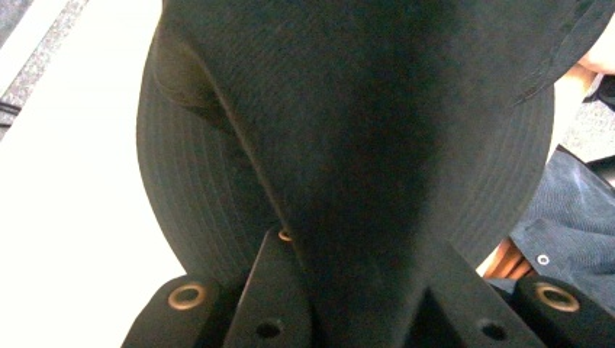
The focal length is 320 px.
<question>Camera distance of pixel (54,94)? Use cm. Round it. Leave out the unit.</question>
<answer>38</answer>
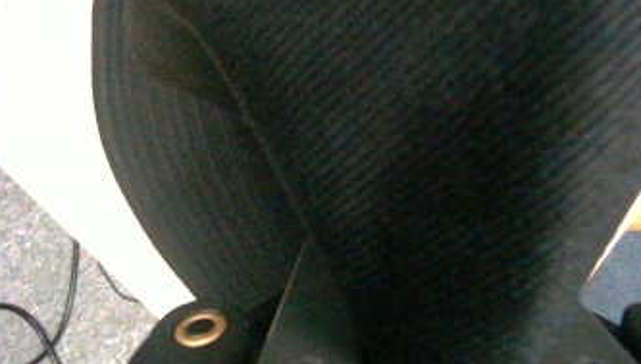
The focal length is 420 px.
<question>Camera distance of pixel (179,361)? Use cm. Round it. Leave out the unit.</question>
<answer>6</answer>
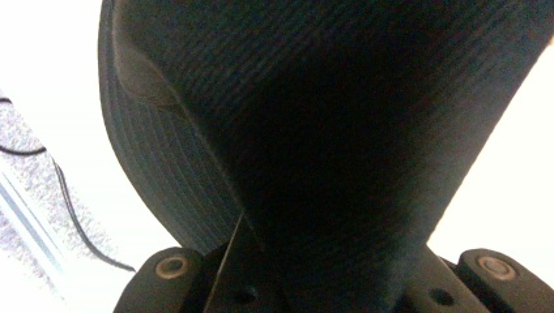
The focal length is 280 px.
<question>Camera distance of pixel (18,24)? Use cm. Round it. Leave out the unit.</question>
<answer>19</answer>
